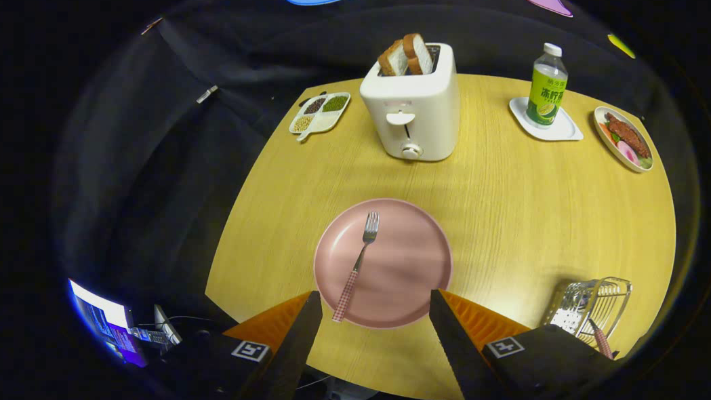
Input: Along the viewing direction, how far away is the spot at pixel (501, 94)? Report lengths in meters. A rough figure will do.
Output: 0.37 m
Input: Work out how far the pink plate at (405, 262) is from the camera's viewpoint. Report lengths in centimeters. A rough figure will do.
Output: 29 cm
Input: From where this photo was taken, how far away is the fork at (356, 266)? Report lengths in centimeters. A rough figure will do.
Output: 31 cm
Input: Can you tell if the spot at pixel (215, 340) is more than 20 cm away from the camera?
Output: no
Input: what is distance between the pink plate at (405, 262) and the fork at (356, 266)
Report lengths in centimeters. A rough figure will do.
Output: 7 cm
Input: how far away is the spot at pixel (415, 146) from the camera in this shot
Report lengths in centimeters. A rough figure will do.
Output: 33 cm
